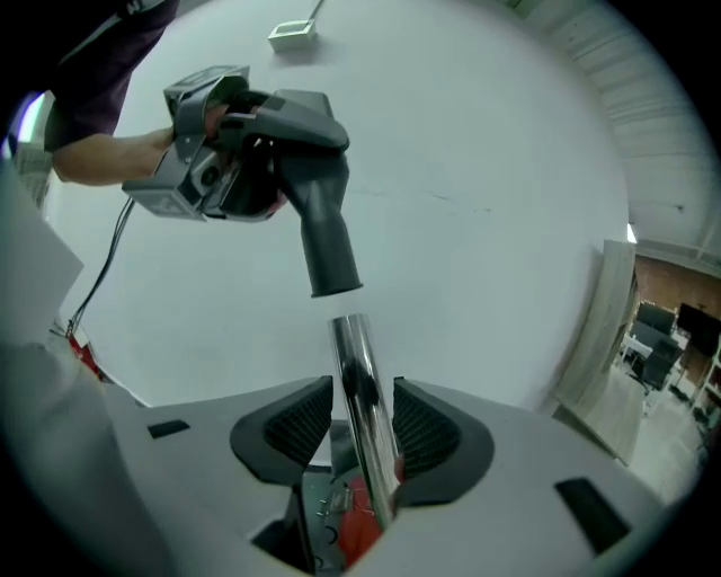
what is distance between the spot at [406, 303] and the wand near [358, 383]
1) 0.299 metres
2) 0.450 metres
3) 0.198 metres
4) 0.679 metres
3) 0.198 metres
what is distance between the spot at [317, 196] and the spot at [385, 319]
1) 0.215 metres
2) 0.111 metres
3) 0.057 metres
1) 0.215 metres
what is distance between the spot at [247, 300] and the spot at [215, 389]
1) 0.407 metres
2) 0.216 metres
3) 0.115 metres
2) 0.216 metres
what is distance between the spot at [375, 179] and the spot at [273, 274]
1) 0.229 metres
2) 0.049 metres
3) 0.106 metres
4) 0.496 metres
1) 0.229 metres
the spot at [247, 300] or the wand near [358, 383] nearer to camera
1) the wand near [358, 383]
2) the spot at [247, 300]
1) the wand near [358, 383]
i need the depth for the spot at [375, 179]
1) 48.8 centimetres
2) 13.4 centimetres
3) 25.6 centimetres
3) 25.6 centimetres
